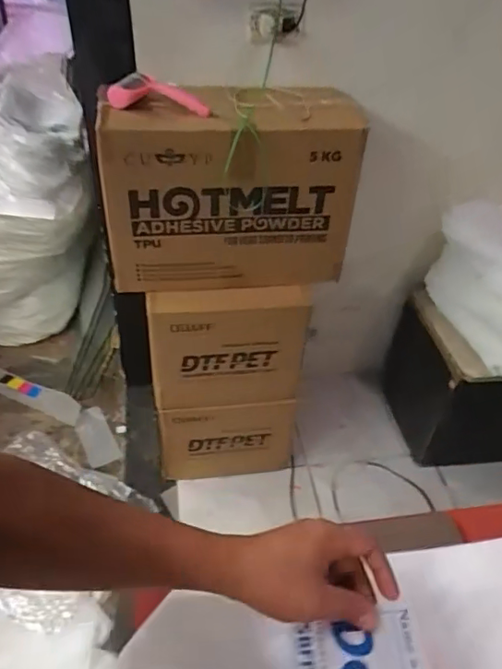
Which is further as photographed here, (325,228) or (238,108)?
(325,228)

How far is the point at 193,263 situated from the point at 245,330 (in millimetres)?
195

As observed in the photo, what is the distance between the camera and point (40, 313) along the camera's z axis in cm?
196.4

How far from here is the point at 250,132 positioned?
978 millimetres

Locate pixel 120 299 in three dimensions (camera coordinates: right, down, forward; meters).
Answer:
(-0.375, -0.100, 1.495)

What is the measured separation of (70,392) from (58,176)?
772 millimetres

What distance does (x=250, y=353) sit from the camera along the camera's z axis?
50.06 inches

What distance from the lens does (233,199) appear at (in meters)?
1.06

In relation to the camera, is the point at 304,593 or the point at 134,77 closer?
the point at 304,593

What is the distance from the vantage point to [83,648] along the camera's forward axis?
1263 millimetres

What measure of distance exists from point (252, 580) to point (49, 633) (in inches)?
45.23

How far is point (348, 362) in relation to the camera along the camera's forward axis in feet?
6.32

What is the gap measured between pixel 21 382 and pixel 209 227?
1.16 meters

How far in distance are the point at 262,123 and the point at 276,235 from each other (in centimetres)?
23.7

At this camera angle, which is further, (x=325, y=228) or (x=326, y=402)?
(x=326, y=402)

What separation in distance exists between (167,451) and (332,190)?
0.85 metres

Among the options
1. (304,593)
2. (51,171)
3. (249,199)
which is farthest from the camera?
(51,171)

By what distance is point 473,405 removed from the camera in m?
1.57

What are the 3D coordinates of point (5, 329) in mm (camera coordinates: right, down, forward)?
(-954, -20, 2024)

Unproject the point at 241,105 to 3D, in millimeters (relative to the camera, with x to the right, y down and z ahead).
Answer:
(-19, -454, 1029)

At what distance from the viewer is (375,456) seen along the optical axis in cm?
168.2

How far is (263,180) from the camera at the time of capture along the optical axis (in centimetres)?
104.0

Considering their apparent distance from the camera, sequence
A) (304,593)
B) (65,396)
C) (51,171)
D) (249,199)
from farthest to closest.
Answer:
(65,396)
(51,171)
(249,199)
(304,593)
